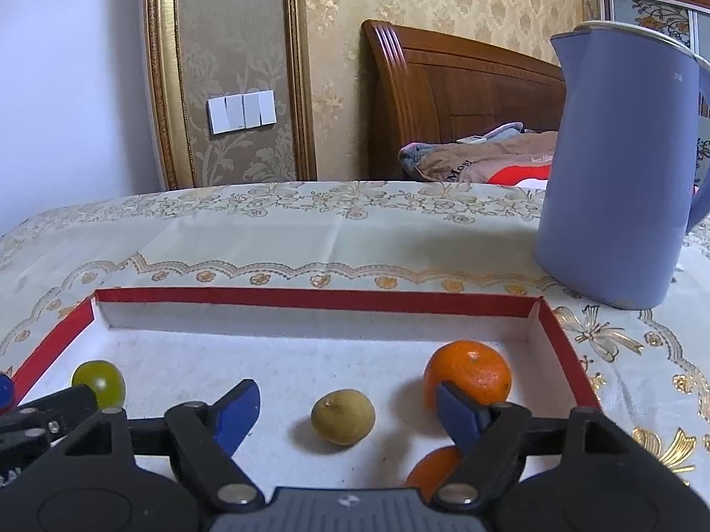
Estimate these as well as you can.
Taking the green fruit at [98, 382] as reference, the tall blue kettle appears on the right side in the photo.
To get the green fruit at [98, 382] to the position of the orange at [467, 372], move it in camera terms 19.6 cm to the right, 1.2 cm up and 0.5 cm back.
In this picture, the orange at [467, 372] is positioned, with respect to the yellow-brown fruit at [343, 416], to the right.
